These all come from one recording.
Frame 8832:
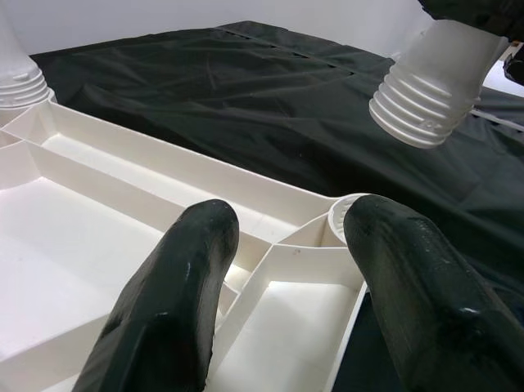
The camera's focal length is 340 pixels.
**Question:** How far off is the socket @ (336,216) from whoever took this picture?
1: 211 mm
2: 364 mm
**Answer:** 1

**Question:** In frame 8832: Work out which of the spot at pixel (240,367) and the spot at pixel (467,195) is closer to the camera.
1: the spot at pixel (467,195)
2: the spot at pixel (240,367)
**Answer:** 2

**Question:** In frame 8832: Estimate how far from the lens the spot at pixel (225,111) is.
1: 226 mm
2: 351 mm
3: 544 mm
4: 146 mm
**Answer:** 2

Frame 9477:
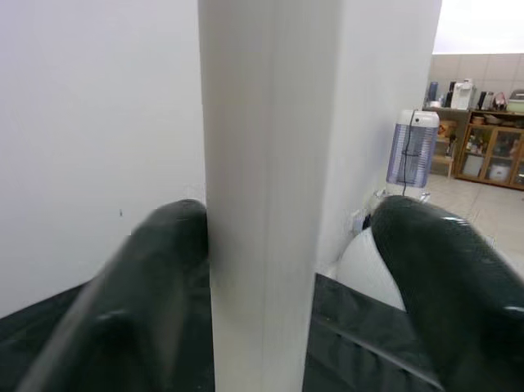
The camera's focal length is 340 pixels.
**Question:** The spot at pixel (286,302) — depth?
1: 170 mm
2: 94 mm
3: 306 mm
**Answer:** 2

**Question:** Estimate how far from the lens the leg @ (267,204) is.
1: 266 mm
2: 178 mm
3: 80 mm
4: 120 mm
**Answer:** 3

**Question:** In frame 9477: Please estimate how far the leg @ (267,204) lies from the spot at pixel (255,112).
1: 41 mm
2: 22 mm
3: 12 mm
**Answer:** 2

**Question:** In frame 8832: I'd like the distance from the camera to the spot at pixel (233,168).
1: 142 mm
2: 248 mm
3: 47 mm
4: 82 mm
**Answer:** 2

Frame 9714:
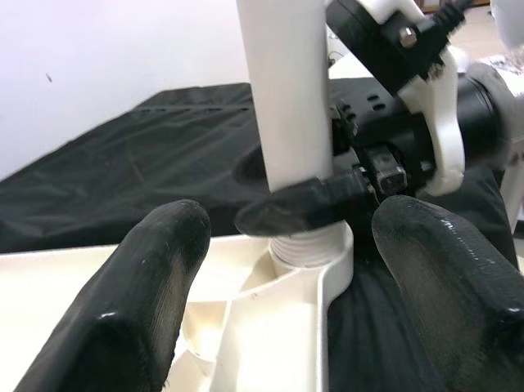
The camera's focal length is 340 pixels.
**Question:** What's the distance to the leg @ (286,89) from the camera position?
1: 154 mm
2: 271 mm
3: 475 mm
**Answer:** 1

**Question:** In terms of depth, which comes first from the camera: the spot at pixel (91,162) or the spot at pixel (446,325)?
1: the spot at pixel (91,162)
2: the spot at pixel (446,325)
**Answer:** 2

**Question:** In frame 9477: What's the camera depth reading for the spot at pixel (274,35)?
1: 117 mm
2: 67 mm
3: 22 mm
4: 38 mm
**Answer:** 2

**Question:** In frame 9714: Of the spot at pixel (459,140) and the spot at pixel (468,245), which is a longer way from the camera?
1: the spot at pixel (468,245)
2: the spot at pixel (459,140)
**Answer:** 2

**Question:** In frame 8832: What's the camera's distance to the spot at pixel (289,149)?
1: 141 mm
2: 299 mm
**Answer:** 2

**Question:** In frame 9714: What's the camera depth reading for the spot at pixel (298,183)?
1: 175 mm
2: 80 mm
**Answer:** 1

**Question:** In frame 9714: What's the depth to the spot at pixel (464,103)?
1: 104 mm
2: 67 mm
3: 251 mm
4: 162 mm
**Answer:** 4

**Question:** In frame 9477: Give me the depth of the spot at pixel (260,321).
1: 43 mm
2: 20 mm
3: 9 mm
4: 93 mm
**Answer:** 4

